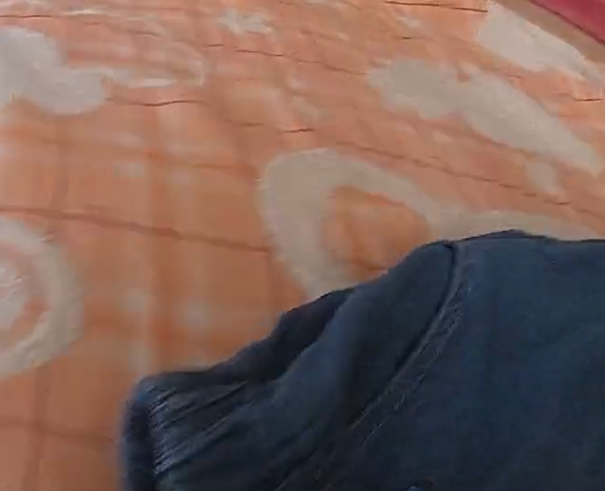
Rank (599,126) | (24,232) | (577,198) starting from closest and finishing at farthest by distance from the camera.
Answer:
(24,232)
(577,198)
(599,126)

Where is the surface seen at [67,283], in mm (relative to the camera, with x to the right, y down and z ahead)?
(-77, 12, 175)

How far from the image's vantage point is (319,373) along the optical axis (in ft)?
0.474

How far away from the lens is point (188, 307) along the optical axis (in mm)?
184

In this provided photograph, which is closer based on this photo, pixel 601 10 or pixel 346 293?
pixel 346 293

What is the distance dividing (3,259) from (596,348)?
216 mm

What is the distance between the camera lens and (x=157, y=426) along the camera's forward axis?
12.8 cm

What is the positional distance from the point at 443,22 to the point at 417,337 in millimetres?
355

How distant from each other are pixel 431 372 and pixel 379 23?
317 mm

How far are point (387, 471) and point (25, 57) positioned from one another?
25.1 cm

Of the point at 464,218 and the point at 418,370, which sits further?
the point at 464,218

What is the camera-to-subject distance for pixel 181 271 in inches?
7.58

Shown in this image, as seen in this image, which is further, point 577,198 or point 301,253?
point 577,198

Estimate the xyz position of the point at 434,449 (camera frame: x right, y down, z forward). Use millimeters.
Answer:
(38, 53, 145)

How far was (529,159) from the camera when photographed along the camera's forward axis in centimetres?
33.2

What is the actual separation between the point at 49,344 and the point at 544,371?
0.157 metres

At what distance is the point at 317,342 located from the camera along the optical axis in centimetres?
15.2

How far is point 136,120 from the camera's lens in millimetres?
241

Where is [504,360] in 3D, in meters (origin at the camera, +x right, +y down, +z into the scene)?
(0.065, 0.033, 0.169)

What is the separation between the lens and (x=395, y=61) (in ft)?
1.193

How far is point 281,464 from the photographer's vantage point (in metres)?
0.129

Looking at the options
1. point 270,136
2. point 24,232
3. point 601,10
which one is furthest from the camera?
point 601,10

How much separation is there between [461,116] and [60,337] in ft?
0.890
